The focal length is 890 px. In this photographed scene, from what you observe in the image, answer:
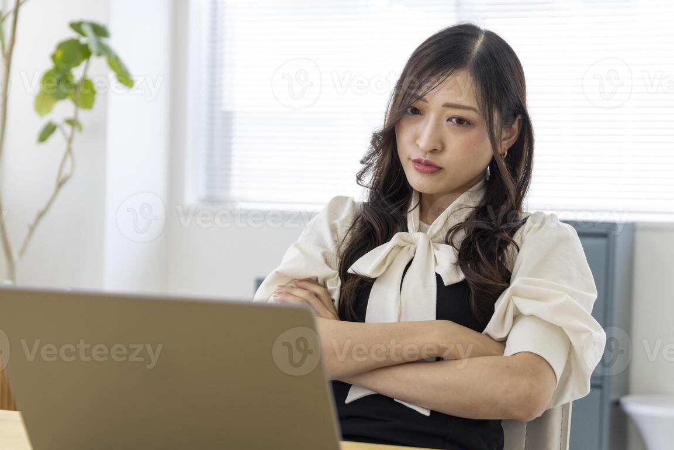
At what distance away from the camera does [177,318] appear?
0.85 m

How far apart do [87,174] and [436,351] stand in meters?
2.82

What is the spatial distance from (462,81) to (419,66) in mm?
94

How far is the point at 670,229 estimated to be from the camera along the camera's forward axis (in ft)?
12.1

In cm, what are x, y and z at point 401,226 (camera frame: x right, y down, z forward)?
(13, 0, 184)

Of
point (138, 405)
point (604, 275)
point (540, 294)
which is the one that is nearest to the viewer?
point (138, 405)

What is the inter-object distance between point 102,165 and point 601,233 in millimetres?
2155

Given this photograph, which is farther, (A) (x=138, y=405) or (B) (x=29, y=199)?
(B) (x=29, y=199)

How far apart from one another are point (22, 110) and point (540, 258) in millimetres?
3077

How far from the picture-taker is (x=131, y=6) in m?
4.08

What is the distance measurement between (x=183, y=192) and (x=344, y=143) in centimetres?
85

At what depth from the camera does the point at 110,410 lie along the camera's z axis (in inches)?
36.5

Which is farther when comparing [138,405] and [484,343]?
[484,343]

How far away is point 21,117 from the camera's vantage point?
13.3 feet

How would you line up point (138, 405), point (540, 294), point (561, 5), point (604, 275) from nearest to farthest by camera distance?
point (138, 405) → point (540, 294) → point (604, 275) → point (561, 5)

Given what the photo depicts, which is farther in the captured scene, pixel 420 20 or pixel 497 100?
pixel 420 20

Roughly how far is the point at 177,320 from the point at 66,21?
11.3ft

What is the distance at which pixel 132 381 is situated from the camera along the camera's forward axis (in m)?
0.90

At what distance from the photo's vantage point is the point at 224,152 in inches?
174

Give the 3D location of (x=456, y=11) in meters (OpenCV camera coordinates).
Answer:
(0.54, -0.97, 4.04)

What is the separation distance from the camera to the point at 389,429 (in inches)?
60.2

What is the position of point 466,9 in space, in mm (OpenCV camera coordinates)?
(587, -976, 4024)

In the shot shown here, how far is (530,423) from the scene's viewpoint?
158 cm
